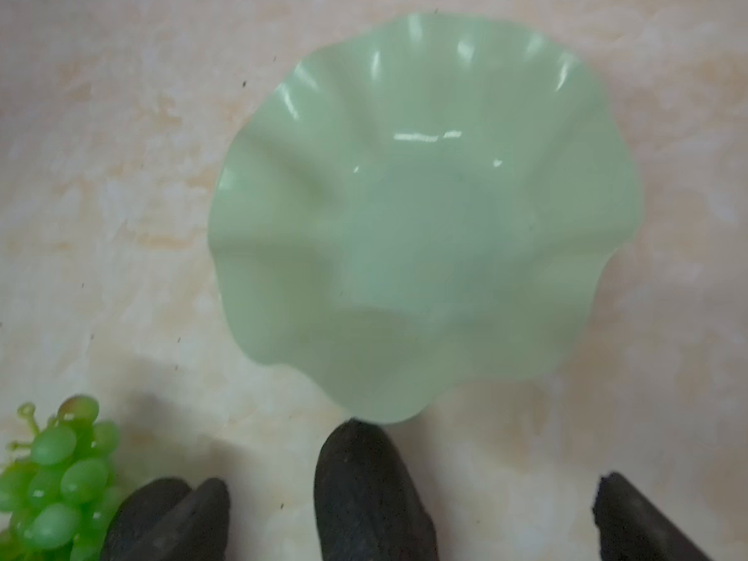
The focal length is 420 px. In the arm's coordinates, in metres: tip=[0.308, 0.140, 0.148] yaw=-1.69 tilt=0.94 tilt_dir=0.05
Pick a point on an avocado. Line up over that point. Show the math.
Avocado: at (377, 532)
Spot straight below the gripper: (467, 485)
Gap right in the picture ≈ -0.034 m
Gap up in the picture ≈ -0.015 m
Picture right, in the arm's axes = (cos(yaw), sin(yaw)) = (cos(-1.69), sin(-1.69)) = (-0.119, -0.993)
Picture up, in the arm's axes = (-sin(yaw), cos(yaw)) = (0.993, -0.119)
Move = gap right * picture right + gap up * picture up = -0.034 * (-0.119, -0.993) + (-0.015) * (0.993, -0.119) = (-0.011, 0.036) m
New position = tip + move = (0.308, 0.140) + (-0.011, 0.036) = (0.297, 0.176) m
Distance to move = sqrt((-0.011)^2 + 0.036^2) = 0.038 m
Lined up before the move (within 0.02 m)? 0.038 >= 0.02, so no
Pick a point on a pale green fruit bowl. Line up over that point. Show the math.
Pale green fruit bowl: at (422, 208)
Spot straight below the gripper: (467, 485)
Gap right in the picture ≈ -0.017 m
Gap up in the picture ≈ 0.153 m
Picture right, in the arm's axes = (cos(yaw), sin(yaw)) = (cos(-1.69), sin(-1.69)) = (-0.119, -0.993)
Picture up, in the arm's axes = (-sin(yaw), cos(yaw)) = (0.993, -0.119)
Move = gap right * picture right + gap up * picture up = -0.017 * (-0.119, -0.993) + 0.153 * (0.993, -0.119) = (0.154, -0.001) m
New position = tip + move = (0.308, 0.140) + (0.154, -0.001) = (0.462, 0.139) m
Distance to move = sqrt(0.154^2 + (-0.001)^2) = 0.154 m
Lined up before the move (within 0.02 m)? 0.154 >= 0.02, so no
